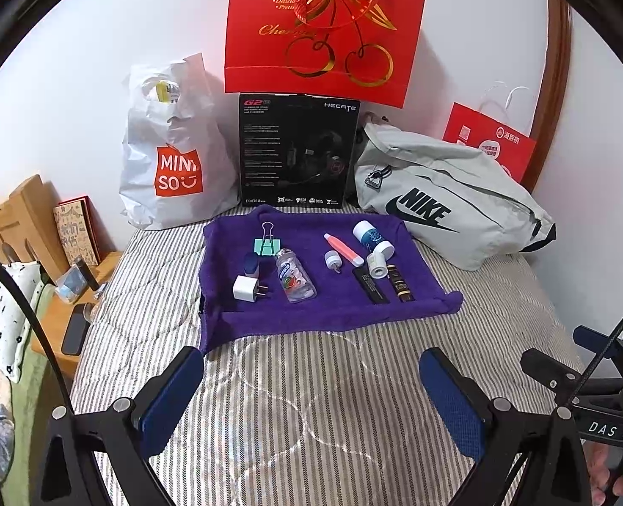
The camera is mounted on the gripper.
the white plug adapter at (246, 286)/the white roll at (377, 265) farther from lens: white roll
depth of the striped bed cover at (315, 404) (centimeters): 24.9
the purple towel at (324, 315) camera range (centimeters): 30.1
viewer distance to the black headset box at (296, 150) (centimeters): 44.9
